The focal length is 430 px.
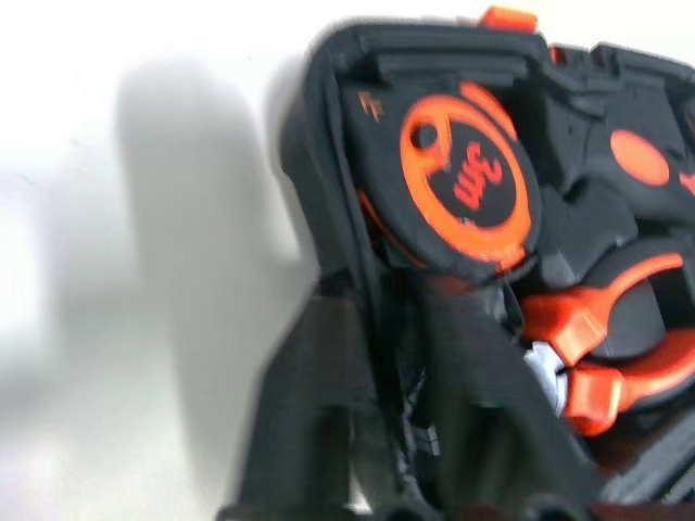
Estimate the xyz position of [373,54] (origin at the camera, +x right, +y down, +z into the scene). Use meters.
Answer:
(0.006, -0.051, 0.104)

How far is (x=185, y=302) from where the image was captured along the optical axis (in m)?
0.105

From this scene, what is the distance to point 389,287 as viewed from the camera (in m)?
0.092

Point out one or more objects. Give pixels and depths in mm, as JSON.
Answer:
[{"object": "orange tape measure", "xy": [467, 178], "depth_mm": 105}]

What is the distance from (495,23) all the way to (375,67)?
0.258ft

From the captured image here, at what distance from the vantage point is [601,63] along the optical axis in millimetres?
159

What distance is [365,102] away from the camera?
0.316 feet

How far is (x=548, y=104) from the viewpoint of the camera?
0.136 metres

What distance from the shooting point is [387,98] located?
99 mm

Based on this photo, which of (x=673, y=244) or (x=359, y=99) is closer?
(x=359, y=99)

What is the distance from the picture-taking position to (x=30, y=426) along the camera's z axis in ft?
0.286

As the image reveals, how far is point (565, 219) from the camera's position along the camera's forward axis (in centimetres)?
13.2

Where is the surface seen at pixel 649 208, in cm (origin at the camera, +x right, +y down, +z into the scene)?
(11.0, -2.0, 15.2)

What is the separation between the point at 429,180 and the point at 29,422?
10.0cm

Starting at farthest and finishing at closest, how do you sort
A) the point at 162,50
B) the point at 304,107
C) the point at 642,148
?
1. the point at 642,148
2. the point at 162,50
3. the point at 304,107

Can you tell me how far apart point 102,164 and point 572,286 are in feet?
0.439

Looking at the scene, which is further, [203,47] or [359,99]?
[203,47]

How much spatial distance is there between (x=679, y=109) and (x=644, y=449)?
148 millimetres
